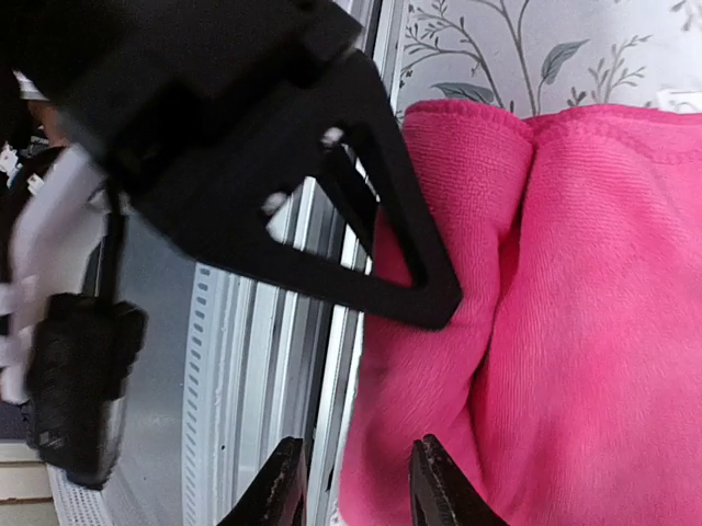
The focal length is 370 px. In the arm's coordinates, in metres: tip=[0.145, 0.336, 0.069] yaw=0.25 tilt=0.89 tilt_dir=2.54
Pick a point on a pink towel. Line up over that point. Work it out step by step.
Pink towel: at (559, 384)
Going straight down, the gripper lands at: (386, 439)
Gap right in the picture ≈ 0.046 m
Gap up in the picture ≈ 0.013 m
Picture right, in the arm's axes = (cos(yaw), sin(yaw)) = (cos(0.25), sin(0.25)) = (0.969, 0.247)
Picture up, in the arm's axes = (-sin(yaw), cos(yaw)) = (-0.247, 0.969)
Move = gap right * picture right + gap up * picture up = 0.046 * (0.969, 0.247) + 0.013 * (-0.247, 0.969) = (0.041, 0.024) m
Goal = tip + move = (0.145, 0.336) + (0.041, 0.024) = (0.186, 0.360) m
Length of the move = sqrt(0.041^2 + 0.024^2) = 0.048 m
Lined up before the move (within 0.02 m)? 0.048 >= 0.02, so no
